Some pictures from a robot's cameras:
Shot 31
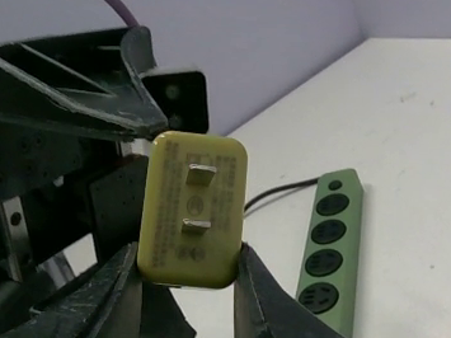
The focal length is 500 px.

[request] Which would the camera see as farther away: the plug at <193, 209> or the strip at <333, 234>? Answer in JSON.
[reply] {"value": "strip"}
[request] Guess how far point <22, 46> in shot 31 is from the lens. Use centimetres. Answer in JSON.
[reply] {"value_cm": 18.8}
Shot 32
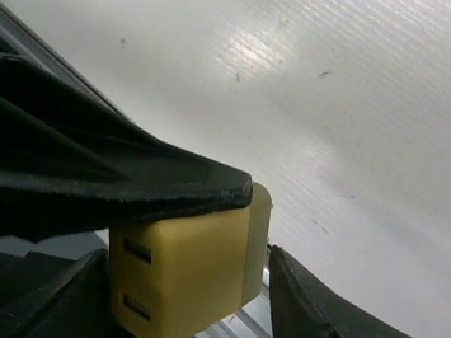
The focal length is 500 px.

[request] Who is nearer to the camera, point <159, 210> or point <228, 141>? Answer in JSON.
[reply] {"value": "point <159, 210>"}
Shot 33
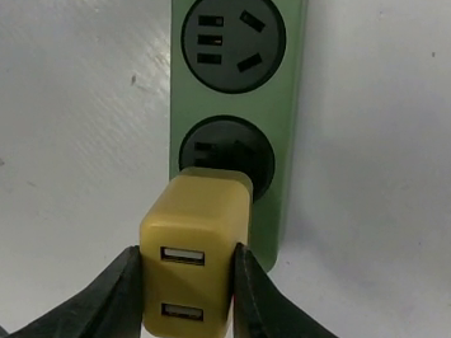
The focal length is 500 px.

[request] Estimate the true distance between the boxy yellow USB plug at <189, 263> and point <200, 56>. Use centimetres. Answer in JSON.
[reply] {"value_cm": 7.9}
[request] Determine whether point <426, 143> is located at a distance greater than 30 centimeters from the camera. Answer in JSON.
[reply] {"value": false}
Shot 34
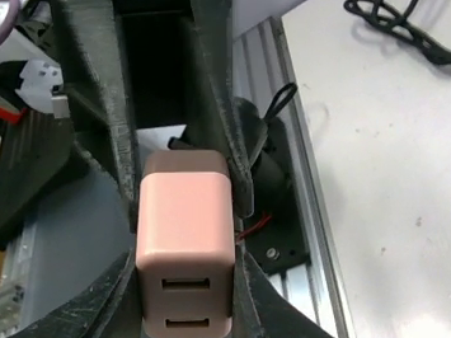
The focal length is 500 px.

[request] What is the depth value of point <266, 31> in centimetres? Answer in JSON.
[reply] {"value_cm": 73.9}
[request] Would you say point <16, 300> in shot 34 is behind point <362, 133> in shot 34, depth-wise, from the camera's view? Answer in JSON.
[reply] {"value": true}
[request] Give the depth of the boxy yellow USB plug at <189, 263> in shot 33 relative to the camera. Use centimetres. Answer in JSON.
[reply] {"value_cm": 13.1}
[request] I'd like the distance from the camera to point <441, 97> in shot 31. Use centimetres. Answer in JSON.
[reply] {"value_cm": 69.2}
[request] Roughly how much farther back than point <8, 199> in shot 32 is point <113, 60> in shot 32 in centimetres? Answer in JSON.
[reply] {"value_cm": 28.4}
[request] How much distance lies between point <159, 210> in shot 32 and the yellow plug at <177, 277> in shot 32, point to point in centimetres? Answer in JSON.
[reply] {"value_cm": 1.9}
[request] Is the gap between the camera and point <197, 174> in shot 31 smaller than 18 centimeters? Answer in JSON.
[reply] {"value": true}
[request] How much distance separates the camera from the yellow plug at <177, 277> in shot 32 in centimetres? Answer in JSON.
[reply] {"value_cm": 12.9}
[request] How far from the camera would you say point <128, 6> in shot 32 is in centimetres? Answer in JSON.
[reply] {"value_cm": 36.8}
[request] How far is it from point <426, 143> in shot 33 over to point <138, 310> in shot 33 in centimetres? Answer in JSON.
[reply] {"value_cm": 13.9}
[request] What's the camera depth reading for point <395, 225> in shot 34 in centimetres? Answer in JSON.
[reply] {"value_cm": 47.4}
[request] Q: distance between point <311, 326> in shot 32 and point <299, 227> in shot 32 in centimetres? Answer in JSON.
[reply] {"value_cm": 23.4}
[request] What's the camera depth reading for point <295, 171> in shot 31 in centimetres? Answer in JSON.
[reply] {"value_cm": 69.5}
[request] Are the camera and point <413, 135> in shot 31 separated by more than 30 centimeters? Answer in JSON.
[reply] {"value": true}
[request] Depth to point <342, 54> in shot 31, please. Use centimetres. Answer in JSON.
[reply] {"value_cm": 100.2}
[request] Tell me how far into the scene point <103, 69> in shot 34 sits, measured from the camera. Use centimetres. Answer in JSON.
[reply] {"value_cm": 16.5}
